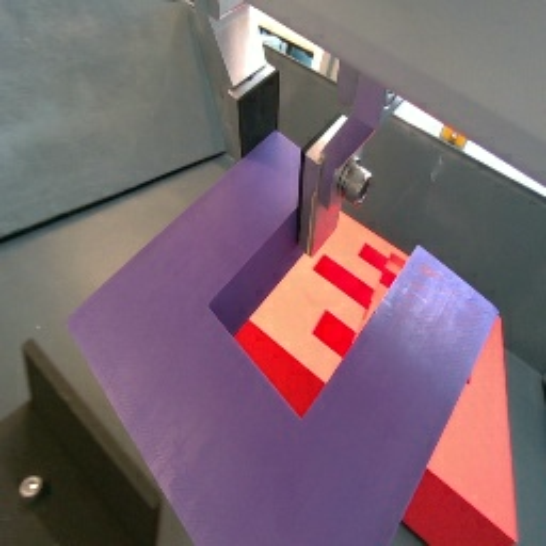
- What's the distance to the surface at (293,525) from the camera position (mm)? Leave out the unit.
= 76
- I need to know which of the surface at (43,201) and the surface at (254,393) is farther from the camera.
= surface at (43,201)
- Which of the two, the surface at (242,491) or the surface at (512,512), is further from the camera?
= surface at (512,512)
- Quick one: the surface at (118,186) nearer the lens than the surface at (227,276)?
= No
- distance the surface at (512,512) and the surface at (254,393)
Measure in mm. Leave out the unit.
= 238
